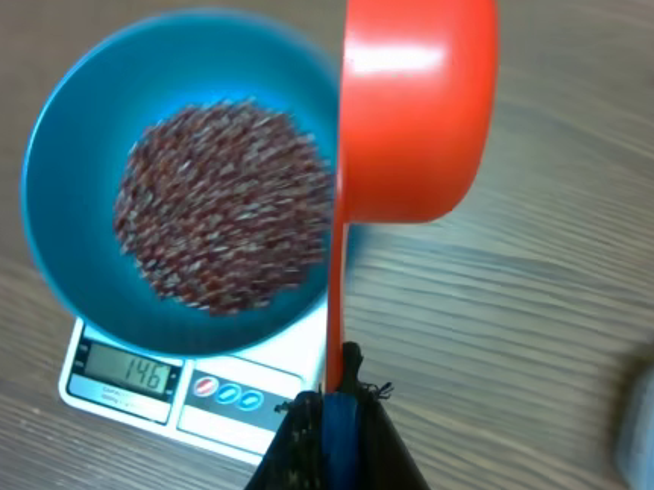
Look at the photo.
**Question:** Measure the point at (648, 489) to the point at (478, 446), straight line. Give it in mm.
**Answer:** approx 98 mm

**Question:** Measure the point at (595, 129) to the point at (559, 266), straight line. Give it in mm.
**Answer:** approx 100 mm

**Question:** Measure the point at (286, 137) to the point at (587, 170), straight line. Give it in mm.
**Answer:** approx 208 mm

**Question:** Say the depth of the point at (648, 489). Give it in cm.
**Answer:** 24.2 cm, roughly.

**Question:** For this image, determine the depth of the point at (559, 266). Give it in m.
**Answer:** About 0.323 m from the camera.

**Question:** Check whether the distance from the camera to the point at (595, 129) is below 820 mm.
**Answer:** Yes.

